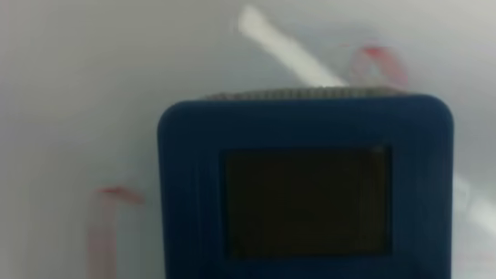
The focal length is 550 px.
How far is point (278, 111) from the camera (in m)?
0.095
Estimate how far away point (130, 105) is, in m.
0.130
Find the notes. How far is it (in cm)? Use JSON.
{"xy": [379, 67], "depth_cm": 13.0}
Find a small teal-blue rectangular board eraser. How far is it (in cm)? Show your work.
Position in the image: (306, 253)
Edges: (166, 262), (450, 260)
Size in pixels = sqrt((450 - 166)^2 + (262 - 260)^2) = 284 px
Actual size ≈ 5.1 cm
Distance from the camera = focal length * actual size / size in pixels = 550 * 5.1 / 284 = 9.9 cm
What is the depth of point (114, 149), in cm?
13.1
